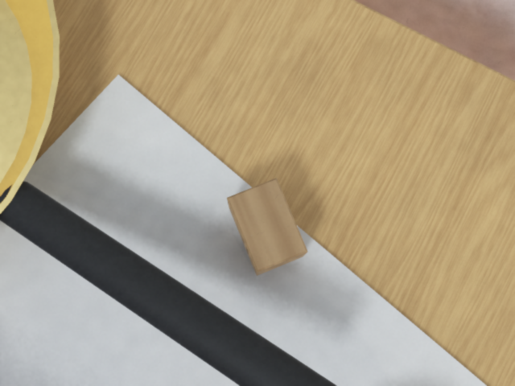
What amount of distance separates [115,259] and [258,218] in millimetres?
68

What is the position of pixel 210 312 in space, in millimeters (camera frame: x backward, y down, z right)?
(-270, 50, -20)

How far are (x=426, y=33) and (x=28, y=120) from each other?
0.392 metres

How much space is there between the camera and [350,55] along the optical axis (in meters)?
0.355

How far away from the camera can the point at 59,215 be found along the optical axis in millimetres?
291

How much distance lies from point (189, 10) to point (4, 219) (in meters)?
0.152

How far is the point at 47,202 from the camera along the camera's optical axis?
29.6 cm

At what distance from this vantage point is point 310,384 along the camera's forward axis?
25.4cm

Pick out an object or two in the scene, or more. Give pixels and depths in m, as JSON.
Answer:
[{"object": "block", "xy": [266, 226], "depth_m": 0.302}]

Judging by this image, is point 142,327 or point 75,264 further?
point 142,327

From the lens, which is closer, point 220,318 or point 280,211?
point 220,318

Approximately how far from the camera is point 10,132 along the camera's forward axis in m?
0.342

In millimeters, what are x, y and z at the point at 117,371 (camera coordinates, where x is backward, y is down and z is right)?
(-322, 89, -70)

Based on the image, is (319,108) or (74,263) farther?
(319,108)

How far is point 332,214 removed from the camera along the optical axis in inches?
13.37

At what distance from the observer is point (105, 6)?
35.9 cm

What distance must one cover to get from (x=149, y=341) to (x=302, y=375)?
100 mm

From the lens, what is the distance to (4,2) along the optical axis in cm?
35.5
